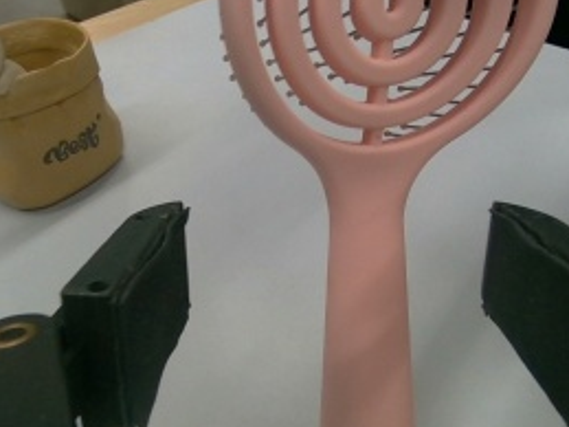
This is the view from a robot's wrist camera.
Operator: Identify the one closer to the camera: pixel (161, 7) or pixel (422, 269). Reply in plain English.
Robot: Of pixel (161, 7) and pixel (422, 269), the camera is closer to pixel (422, 269).
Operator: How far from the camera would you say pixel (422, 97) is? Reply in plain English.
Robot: The photo places pixel (422, 97) at a depth of 93 mm.
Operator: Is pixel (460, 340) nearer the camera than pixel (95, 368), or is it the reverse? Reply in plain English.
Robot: Of the two, pixel (460, 340) and pixel (95, 368), the one nearest the camera is pixel (95, 368).
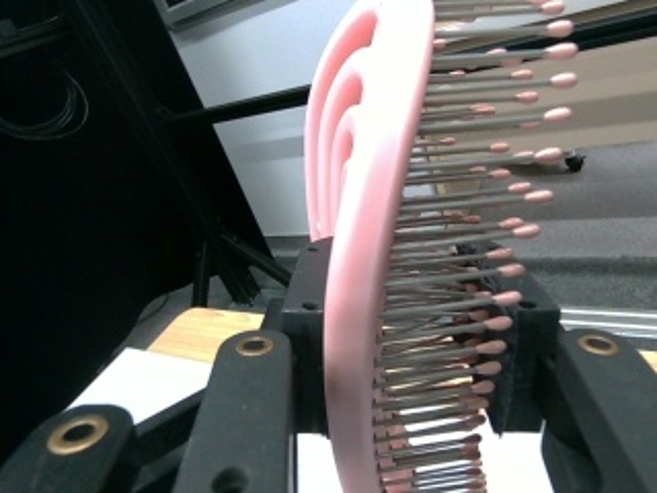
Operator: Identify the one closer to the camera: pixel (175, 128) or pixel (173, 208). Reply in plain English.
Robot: Of pixel (175, 128) and pixel (173, 208), the camera is closer to pixel (175, 128).
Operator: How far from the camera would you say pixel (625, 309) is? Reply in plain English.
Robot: The photo places pixel (625, 309) at a depth of 1103 mm.
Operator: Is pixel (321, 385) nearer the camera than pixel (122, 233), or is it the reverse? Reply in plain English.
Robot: Of the two, pixel (321, 385) and pixel (122, 233), the one nearest the camera is pixel (321, 385).
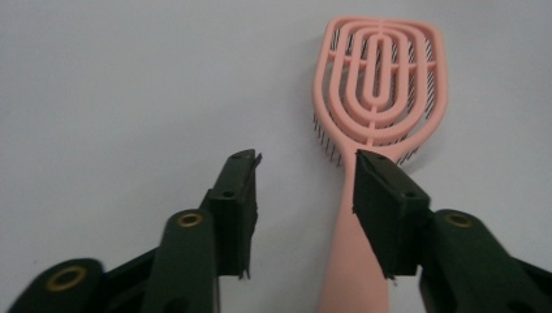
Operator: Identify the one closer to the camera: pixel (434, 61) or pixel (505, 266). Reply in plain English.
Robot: Of pixel (434, 61) and pixel (505, 266), the camera is closer to pixel (505, 266).
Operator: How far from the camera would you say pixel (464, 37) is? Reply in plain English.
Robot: The photo places pixel (464, 37) at a depth of 236 mm.
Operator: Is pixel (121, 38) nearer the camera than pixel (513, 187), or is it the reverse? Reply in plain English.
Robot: Of the two, pixel (121, 38) and pixel (513, 187), the one nearest the camera is pixel (513, 187).
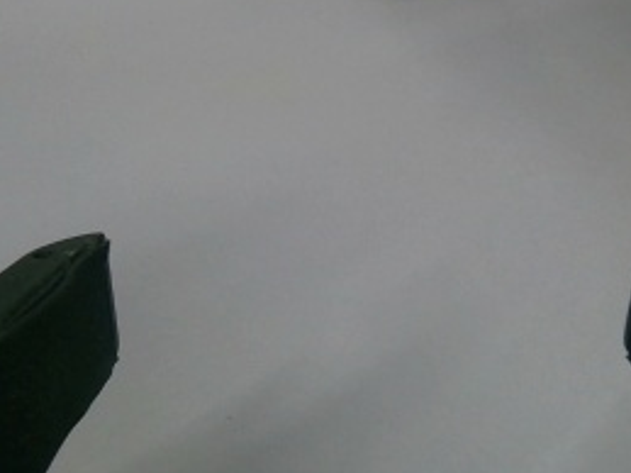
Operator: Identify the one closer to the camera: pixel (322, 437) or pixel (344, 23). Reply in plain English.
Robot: Of pixel (322, 437) and pixel (344, 23), the camera is closer to pixel (322, 437).
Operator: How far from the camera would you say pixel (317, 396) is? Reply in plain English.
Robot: The photo places pixel (317, 396) at a depth of 138 mm.
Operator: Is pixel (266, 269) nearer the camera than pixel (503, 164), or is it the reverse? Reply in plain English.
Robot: Of the two, pixel (266, 269) and pixel (503, 164), the one nearest the camera is pixel (266, 269).
